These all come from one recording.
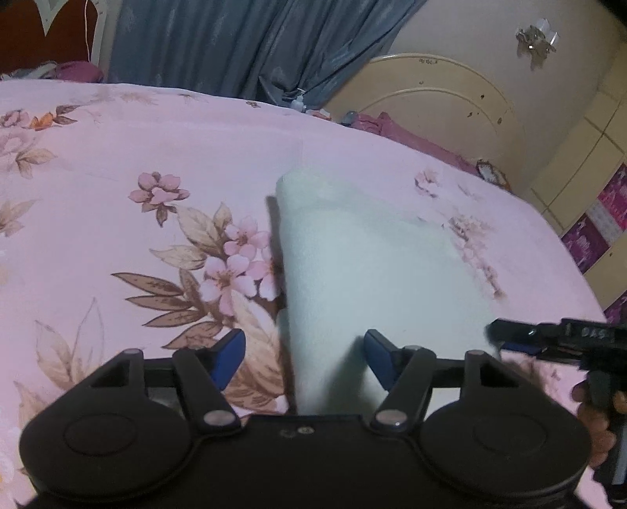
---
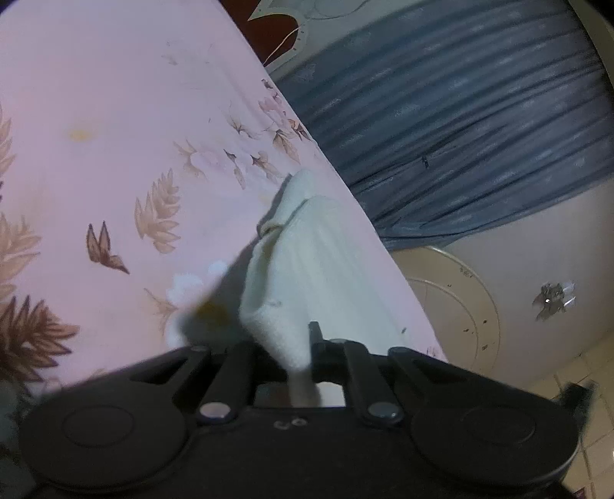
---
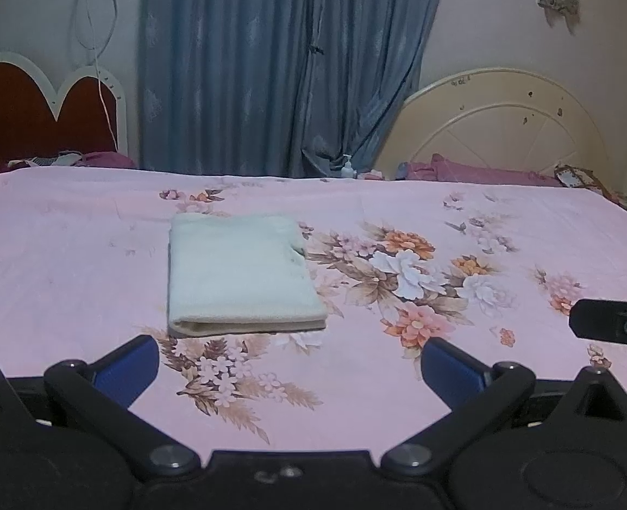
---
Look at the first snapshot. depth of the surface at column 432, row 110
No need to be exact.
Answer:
~1470 mm.
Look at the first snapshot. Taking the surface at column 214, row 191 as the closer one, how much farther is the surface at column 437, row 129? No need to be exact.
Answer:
~1336 mm.
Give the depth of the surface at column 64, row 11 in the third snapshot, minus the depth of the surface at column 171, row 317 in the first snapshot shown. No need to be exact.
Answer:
1294 mm.
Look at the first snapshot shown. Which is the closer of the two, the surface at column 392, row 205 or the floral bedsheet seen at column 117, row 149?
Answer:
The floral bedsheet seen at column 117, row 149.
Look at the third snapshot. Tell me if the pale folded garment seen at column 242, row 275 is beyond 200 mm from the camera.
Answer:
Yes.
